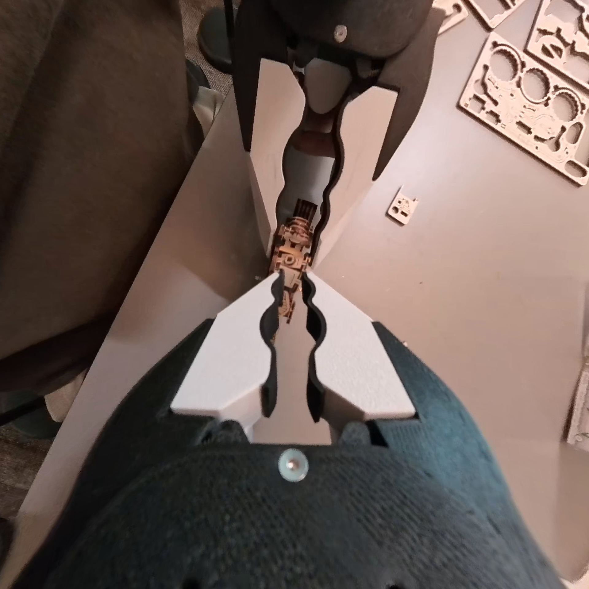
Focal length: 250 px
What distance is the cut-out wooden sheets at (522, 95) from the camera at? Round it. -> 26 centimetres
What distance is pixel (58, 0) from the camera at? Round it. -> 11 centimetres
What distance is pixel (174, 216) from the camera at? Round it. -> 20 centimetres
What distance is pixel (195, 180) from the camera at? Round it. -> 20 centimetres
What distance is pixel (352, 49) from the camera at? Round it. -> 11 centimetres
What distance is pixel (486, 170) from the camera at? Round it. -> 25 centimetres
